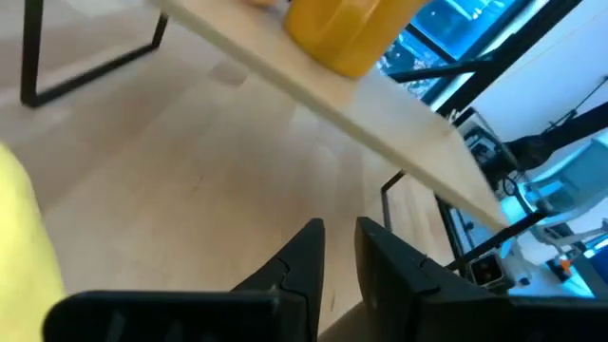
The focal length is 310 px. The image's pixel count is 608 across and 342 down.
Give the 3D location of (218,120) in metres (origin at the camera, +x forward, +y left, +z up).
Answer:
(0.376, 0.107, 0.066)

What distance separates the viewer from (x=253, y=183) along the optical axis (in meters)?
0.34

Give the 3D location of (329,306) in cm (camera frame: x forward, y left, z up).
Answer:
(28.8, -2.1, -12.4)

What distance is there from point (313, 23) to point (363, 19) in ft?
0.13

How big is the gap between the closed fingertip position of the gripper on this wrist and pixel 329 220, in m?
0.27

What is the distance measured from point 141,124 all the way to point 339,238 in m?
0.24

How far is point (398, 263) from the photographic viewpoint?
0.07 metres

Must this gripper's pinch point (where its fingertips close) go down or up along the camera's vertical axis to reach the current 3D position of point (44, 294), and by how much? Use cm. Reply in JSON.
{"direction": "down", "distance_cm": 4.3}

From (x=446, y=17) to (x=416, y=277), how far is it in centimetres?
386.7

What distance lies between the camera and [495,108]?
2719mm

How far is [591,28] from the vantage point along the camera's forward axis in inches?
88.15

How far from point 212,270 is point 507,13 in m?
3.95

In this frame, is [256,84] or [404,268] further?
[256,84]

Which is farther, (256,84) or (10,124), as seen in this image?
(256,84)

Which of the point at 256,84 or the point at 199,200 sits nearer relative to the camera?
the point at 199,200

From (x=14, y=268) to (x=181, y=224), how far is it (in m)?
0.11

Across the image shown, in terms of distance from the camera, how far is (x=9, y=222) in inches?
6.40

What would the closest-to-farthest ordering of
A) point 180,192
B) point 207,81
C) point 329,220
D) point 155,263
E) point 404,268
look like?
point 404,268 → point 155,263 → point 180,192 → point 329,220 → point 207,81

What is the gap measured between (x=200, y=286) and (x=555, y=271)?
3834mm

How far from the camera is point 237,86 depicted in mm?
453

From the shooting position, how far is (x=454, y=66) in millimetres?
691

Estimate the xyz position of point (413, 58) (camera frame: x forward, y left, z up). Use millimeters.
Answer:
(3427, -1199, 1295)

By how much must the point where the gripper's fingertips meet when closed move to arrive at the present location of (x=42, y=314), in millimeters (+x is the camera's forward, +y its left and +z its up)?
(39, 139, -50)

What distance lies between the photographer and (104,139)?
0.27 metres

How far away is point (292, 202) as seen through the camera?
0.35m

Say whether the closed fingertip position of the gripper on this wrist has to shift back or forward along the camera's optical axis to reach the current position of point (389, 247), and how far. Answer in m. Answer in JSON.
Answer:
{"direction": "back", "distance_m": 0.033}

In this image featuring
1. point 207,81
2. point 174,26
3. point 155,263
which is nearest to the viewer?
point 155,263
